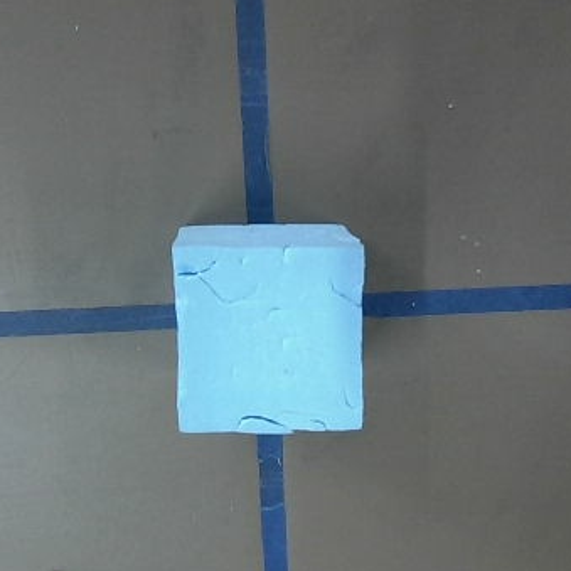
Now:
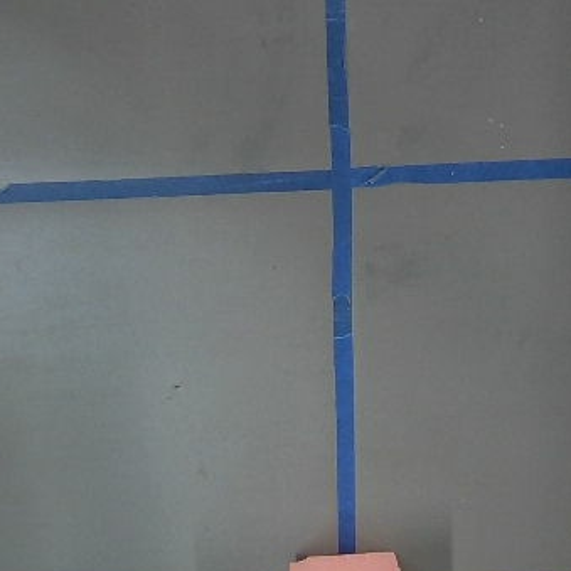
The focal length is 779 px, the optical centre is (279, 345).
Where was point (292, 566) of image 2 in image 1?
out of view
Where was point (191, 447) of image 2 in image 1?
out of view
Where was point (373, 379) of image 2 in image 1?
[311, 559]
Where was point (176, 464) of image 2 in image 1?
out of view
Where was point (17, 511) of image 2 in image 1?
out of view
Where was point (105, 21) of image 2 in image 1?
out of view
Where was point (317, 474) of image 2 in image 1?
out of view
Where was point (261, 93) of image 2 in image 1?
[155, 200]
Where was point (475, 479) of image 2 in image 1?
out of view
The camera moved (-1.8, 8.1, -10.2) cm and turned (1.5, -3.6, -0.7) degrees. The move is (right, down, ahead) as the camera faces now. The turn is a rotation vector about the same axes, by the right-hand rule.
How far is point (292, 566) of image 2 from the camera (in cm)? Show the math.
In image 1: out of view, so can't triangulate
Estimated depth ≈ 44.7 cm
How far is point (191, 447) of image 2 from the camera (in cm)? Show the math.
In image 1: out of view, so can't triangulate
Estimated depth ≈ 44.4 cm
